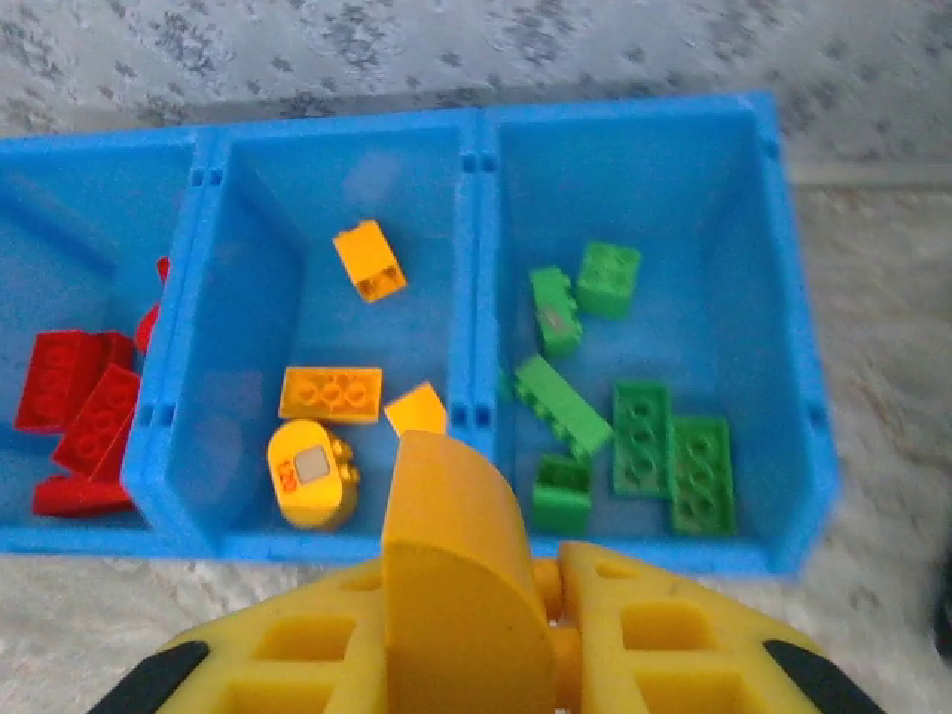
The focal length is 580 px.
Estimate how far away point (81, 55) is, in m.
0.393
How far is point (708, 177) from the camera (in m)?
0.347
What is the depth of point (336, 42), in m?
0.366
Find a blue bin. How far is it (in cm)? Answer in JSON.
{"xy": [484, 197], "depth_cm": 29.6}
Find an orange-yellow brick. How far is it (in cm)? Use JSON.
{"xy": [372, 267], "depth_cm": 37.7}
